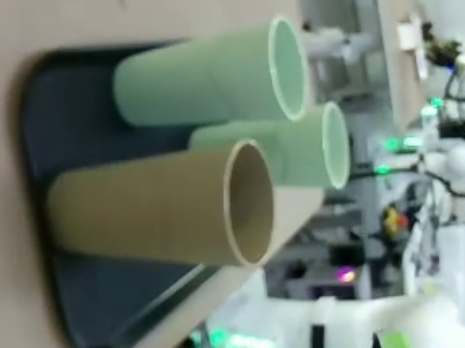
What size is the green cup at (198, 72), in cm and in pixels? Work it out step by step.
True span ≈ 17.3 cm
Edge pixels: (114, 77), (305, 67)
Span in pixels = sqrt((305 - 114)^2 + (77 - 67)^2) = 191 px
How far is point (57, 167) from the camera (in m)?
0.47
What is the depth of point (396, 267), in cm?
231.0
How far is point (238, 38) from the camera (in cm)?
46.8
